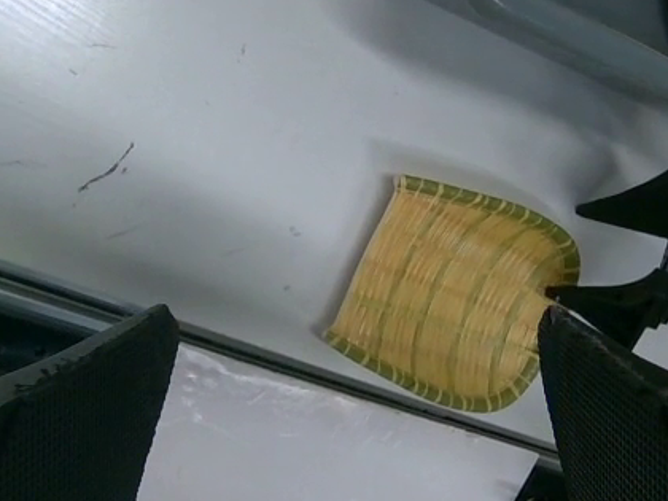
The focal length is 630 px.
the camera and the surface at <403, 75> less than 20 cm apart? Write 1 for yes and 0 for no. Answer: 0
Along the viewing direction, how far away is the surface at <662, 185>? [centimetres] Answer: The depth is 46.1 cm.
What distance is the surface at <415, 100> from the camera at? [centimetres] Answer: It's roughly 43.3 cm from the lens.
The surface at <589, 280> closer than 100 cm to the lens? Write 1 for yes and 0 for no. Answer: 1
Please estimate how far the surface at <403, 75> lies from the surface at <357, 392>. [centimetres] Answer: ~23.8 cm
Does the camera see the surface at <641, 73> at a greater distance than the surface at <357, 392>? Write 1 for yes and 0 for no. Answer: 0
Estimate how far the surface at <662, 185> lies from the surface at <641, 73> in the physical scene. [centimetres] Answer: Estimated: 17.3 cm.
